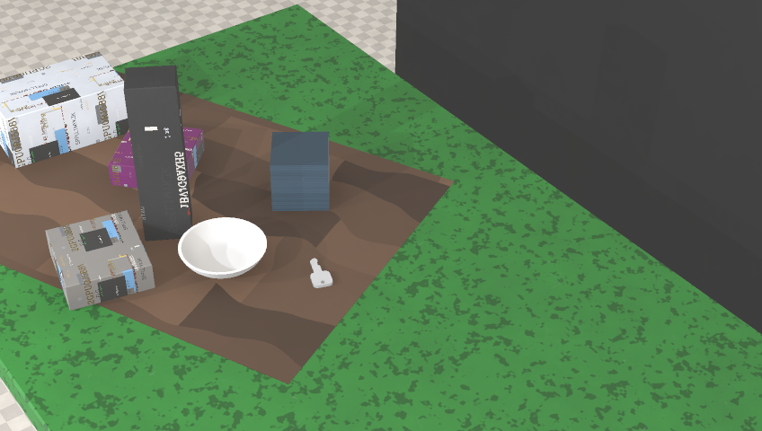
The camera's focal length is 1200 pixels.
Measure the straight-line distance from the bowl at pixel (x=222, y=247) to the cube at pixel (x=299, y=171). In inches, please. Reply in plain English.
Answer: I'd say 4.0 inches.
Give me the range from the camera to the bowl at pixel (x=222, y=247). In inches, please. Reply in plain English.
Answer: It's about 44.1 inches away.
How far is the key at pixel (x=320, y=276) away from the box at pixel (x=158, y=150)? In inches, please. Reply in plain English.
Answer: roughly 7.2 inches
